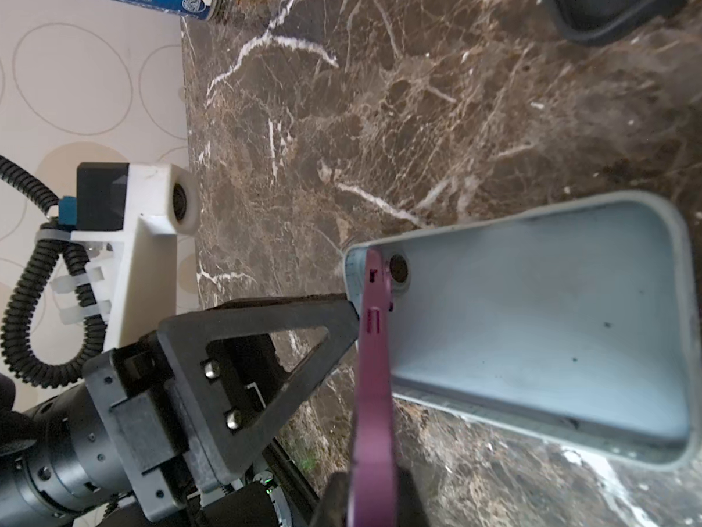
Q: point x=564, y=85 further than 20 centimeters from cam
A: no
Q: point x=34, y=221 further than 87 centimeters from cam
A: no
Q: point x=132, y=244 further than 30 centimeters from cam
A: no
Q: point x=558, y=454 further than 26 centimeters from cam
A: no
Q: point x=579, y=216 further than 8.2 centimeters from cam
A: yes
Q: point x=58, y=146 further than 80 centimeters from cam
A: no
